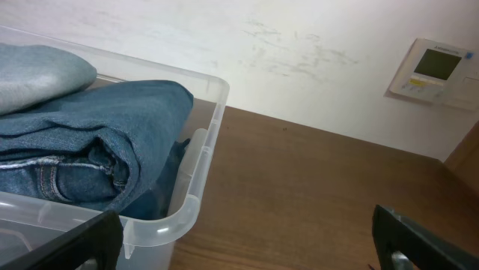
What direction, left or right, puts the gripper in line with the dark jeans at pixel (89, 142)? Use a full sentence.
For alignment with the dark jeans at pixel (89, 142), the direction of travel is left.
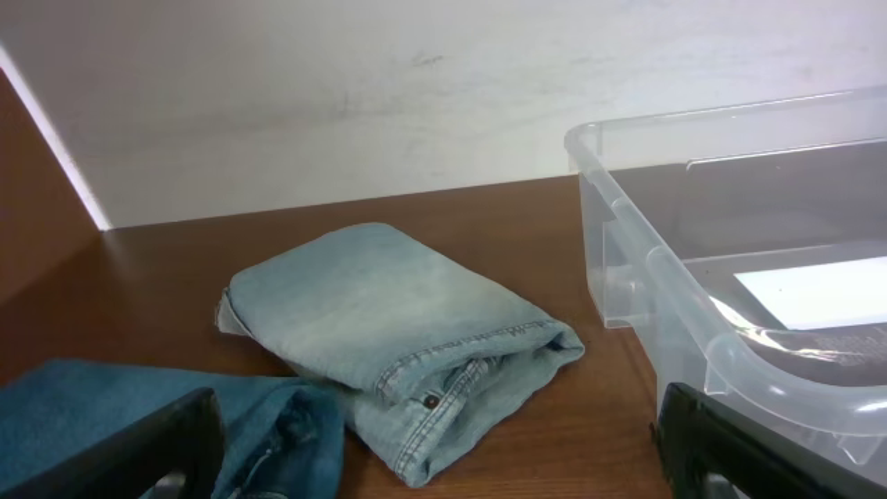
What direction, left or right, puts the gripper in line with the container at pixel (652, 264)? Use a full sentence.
For alignment with the container at pixel (652, 264), the direction of travel is right.
